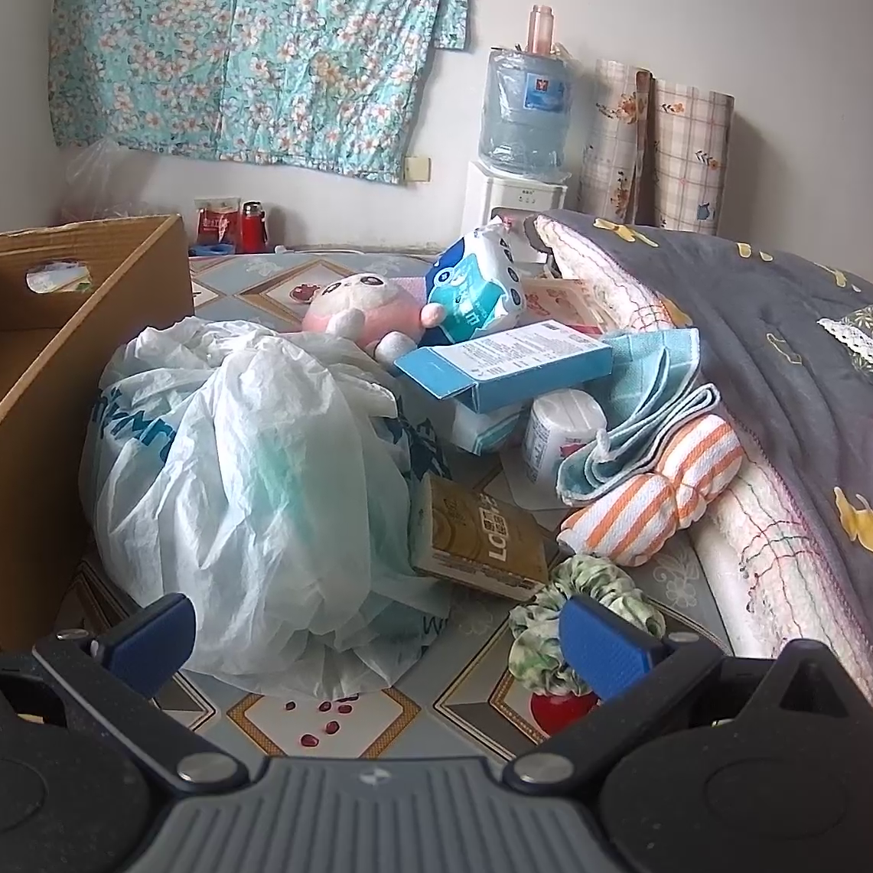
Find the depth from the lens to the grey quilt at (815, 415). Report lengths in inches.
15.2 inches.
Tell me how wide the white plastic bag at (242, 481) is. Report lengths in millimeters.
160 millimeters.
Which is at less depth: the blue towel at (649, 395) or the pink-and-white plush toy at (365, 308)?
The blue towel.
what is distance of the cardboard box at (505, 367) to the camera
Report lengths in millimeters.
344 millimeters.
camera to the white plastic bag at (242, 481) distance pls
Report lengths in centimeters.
24.2 centimeters.
